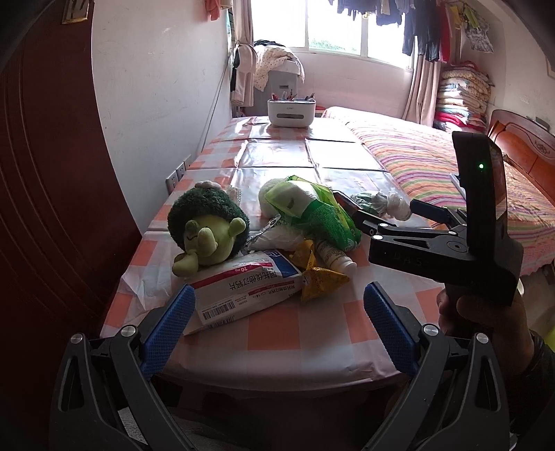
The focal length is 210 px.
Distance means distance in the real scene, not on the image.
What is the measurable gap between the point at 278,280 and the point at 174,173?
0.763 m

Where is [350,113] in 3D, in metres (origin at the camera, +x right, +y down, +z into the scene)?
(0.492, -0.786, 1.251)

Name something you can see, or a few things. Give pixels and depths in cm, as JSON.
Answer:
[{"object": "white medicine box", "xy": [243, 288], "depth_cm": 23.0}, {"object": "yellow wrapper", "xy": [319, 278], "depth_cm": 23.2}]

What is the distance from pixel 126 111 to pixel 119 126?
59mm

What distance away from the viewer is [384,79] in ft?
6.850

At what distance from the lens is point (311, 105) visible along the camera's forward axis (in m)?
0.780

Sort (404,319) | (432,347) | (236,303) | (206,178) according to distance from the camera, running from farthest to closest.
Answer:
(206,178) → (236,303) → (404,319) → (432,347)

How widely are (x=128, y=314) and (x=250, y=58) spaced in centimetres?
178.4

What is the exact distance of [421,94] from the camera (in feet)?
6.368

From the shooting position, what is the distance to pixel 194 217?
22.9cm

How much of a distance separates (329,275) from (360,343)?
0.089 metres

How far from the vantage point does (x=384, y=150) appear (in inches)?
27.73

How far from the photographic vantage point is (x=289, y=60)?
1.657 meters

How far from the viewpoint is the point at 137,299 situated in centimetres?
23.8

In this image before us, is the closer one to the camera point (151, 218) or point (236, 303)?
point (236, 303)

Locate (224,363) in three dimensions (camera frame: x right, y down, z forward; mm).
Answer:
(-57, 142, 188)

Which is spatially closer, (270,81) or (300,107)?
(300,107)

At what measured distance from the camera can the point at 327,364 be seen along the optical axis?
0.616 feet
